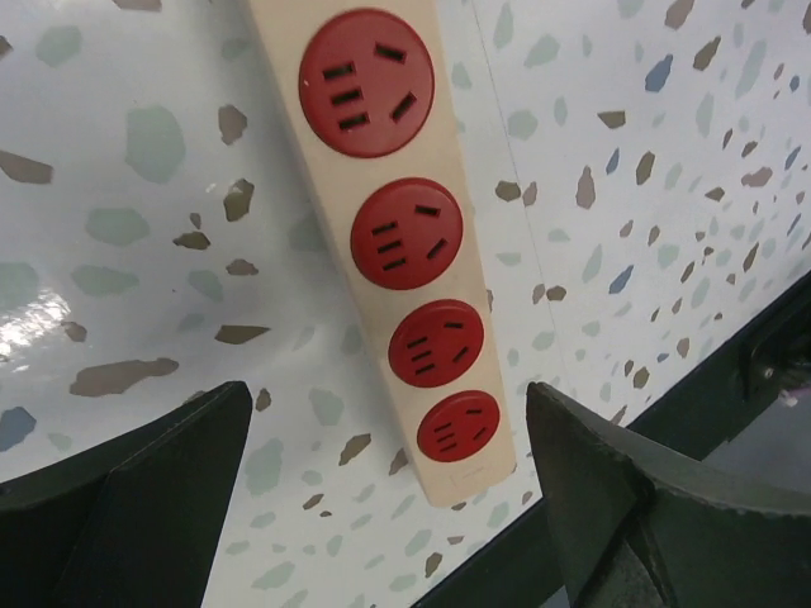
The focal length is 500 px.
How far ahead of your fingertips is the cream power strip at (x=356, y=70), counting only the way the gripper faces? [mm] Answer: 47 mm
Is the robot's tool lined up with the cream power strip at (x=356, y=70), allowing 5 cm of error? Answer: no
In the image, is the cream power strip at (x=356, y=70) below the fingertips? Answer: no
